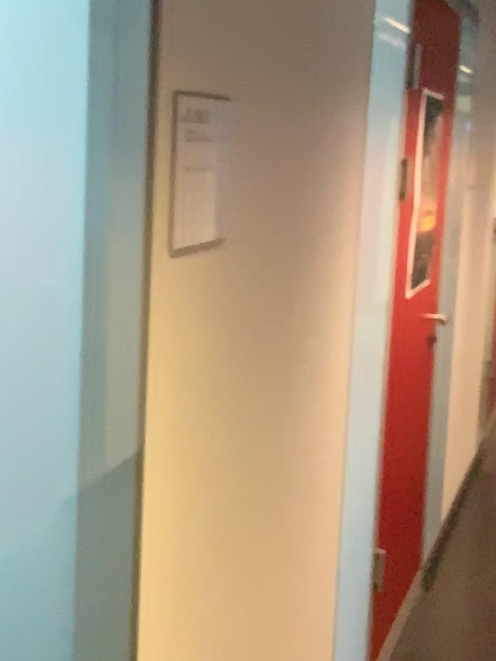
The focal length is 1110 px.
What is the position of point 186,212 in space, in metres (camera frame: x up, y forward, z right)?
(0.16, 1.54, -0.09)

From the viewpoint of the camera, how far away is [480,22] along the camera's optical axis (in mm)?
4599

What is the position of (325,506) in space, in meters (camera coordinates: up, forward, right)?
(-0.40, 2.53, 0.17)

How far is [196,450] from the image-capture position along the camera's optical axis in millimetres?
1702

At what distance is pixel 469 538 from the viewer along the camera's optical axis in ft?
16.1

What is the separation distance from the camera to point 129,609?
1524 millimetres

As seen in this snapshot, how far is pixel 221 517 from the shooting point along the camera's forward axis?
1.85 m

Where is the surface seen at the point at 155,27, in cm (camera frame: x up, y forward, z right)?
(38, 138, -12)

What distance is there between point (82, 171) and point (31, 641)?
61cm

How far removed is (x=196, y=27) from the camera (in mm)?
1502

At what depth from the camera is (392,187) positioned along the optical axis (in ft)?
9.76

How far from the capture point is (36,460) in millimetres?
1391

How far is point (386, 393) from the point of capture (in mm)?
3237

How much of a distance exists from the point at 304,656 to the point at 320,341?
26.8 inches

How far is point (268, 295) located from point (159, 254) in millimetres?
529
